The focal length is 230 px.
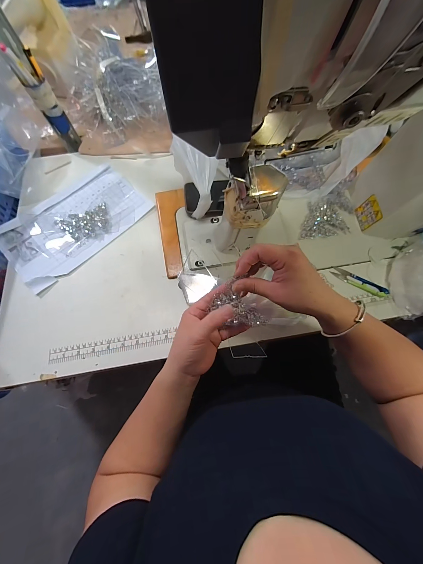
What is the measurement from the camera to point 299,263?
0.259 meters

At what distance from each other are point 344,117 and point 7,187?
630 millimetres

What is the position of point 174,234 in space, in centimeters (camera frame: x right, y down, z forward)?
(-7.4, -9.8, 47.1)

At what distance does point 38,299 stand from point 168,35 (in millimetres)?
452

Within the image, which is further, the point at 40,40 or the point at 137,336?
the point at 40,40

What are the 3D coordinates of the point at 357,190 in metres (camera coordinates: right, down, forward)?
(0.295, -0.185, 0.467)

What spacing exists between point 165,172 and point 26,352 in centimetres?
46.1

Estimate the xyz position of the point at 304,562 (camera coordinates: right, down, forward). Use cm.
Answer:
(6.4, 19.3, 15.9)

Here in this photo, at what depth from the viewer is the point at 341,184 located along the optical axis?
479 mm

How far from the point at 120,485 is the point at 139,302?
0.261 meters

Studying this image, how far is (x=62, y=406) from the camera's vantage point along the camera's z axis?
39.64 inches

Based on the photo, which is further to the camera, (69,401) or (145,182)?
(69,401)

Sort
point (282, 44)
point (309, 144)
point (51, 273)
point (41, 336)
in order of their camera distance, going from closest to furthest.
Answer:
point (282, 44)
point (309, 144)
point (41, 336)
point (51, 273)

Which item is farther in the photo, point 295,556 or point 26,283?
point 26,283

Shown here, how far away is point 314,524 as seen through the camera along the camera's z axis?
17.7 cm

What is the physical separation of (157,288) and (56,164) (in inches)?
16.69

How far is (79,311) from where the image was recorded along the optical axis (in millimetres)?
431

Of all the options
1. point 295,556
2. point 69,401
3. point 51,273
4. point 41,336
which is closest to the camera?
point 295,556

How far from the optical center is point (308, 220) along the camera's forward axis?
46.9cm

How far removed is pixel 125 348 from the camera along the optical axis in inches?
15.90

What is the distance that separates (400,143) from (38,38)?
830mm

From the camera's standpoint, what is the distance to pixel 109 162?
0.562m

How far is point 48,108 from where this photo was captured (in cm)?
47.9
